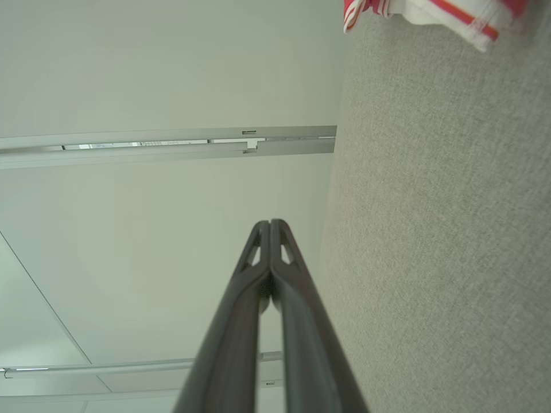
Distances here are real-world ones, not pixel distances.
The distance separating the point at (411, 156) and the point at (156, 127) is roughly 0.583 meters.
The distance from the camera to the point at (345, 176) is 0.335 meters.
Relative to the camera, the point at (411, 156) sits at a depth of 0.208 meters.
Looking through the camera, the point at (77, 362) is about 1.020 meters away.
